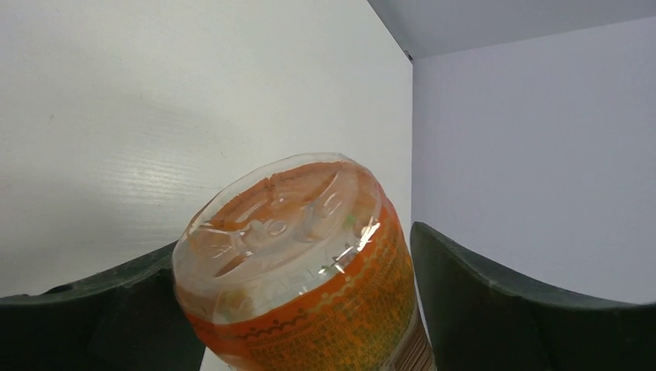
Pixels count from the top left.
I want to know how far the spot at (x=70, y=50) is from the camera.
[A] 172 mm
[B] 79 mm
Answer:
[A]
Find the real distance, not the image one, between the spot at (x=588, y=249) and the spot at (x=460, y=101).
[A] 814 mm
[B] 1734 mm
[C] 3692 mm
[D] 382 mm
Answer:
[D]
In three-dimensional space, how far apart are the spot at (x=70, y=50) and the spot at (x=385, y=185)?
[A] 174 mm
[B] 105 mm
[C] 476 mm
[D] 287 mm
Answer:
[C]
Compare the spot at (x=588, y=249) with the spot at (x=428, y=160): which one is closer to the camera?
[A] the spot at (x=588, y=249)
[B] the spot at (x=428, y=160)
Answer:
[A]
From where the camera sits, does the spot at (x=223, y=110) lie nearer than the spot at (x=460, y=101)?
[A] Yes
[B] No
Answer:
[A]
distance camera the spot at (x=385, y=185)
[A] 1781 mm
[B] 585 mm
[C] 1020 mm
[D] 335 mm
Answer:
[B]
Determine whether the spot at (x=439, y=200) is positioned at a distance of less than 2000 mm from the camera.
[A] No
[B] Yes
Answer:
[B]
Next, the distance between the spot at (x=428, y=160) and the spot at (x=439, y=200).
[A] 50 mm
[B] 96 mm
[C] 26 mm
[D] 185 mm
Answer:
[B]
